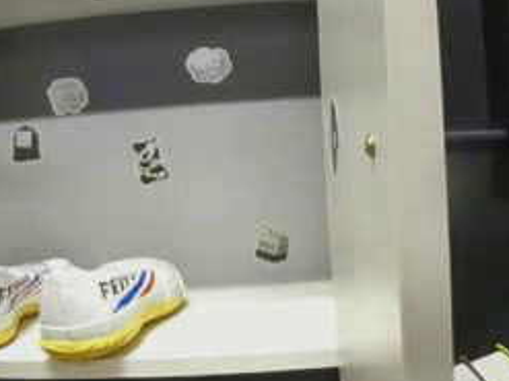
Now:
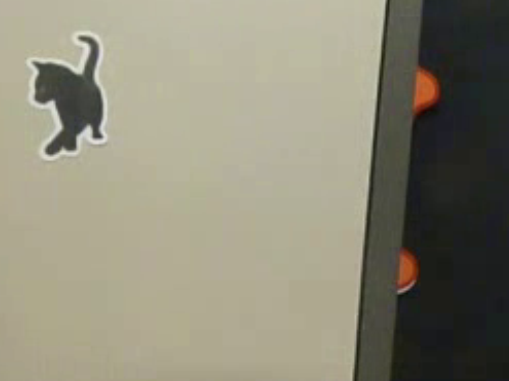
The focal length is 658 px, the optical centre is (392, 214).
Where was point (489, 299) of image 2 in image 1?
[502, 234]
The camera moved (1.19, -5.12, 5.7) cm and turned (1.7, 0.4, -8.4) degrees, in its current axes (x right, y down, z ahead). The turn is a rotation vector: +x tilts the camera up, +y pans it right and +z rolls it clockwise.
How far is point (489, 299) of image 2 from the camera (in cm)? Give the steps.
Match in image 1: (502, 234)
Lens distortion: too large to triangulate
Depth by eye ≈ 92.4 cm
